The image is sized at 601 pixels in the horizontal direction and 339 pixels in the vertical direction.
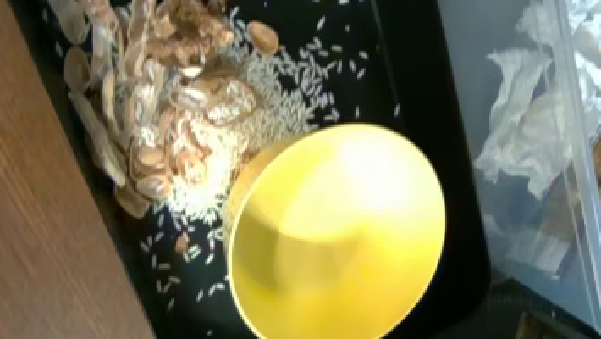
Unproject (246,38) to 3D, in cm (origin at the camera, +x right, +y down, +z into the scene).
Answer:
(-2.8, -6.6, 27.5)

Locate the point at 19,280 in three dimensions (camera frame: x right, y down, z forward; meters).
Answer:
(-0.138, 0.055, 0.259)

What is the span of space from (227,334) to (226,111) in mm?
127

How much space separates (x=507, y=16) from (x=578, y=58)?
2.62 inches

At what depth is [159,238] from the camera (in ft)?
0.922

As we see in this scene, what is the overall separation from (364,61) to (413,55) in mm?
26

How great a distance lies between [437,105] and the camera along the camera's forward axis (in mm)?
304

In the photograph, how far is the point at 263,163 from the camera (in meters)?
0.273

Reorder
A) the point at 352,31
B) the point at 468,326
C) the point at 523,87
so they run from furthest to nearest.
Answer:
the point at 468,326 > the point at 523,87 > the point at 352,31

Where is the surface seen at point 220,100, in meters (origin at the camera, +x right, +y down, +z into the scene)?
(-0.039, -0.033, 0.266)

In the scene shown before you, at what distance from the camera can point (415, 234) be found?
298 mm

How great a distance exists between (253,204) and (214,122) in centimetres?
5.1

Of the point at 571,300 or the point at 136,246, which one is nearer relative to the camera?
the point at 136,246

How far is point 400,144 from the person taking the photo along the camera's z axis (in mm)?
272

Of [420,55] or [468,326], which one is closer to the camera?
[420,55]

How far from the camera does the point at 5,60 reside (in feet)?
0.773

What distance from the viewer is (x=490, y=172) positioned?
0.344 metres

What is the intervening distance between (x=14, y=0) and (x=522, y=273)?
1.070ft

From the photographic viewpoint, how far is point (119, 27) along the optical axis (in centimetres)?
24.5

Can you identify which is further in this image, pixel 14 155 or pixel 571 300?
pixel 571 300

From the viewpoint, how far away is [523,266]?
0.358 m

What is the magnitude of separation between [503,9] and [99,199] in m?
0.229

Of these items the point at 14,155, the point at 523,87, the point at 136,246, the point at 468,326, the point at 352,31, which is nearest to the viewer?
the point at 14,155
